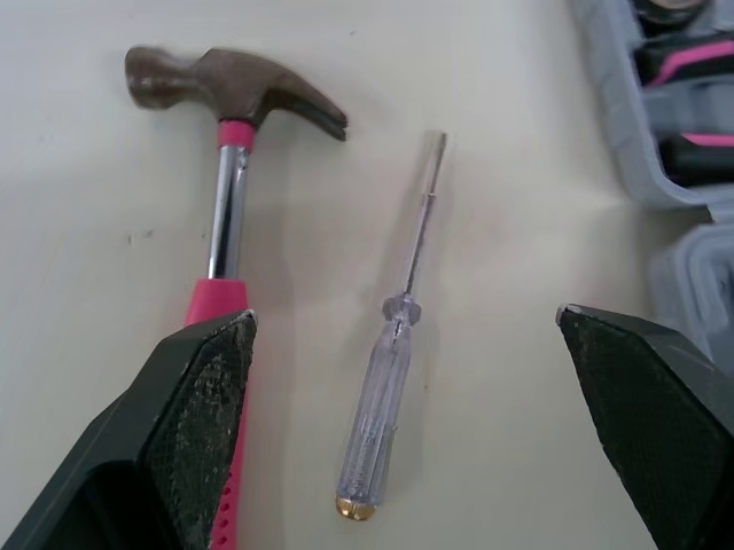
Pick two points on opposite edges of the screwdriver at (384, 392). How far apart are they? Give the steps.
Real size ~ 10.9 cm
Edges: (353, 519), (438, 181)
Apparent size = sqrt((438 - 353)**2 + (519 - 181)**2) = 349 px
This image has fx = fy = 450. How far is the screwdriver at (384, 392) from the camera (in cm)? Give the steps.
Distance = focal length * real size / apparent size = 450 * 10.9 / 349 = 14.1 cm
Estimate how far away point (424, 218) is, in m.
0.149
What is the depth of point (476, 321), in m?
0.143
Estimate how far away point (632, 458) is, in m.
0.075
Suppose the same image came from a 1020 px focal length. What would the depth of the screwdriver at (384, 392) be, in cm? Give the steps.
Distance = focal length * real size / apparent size = 1020 * 10.9 / 349 = 31.9 cm
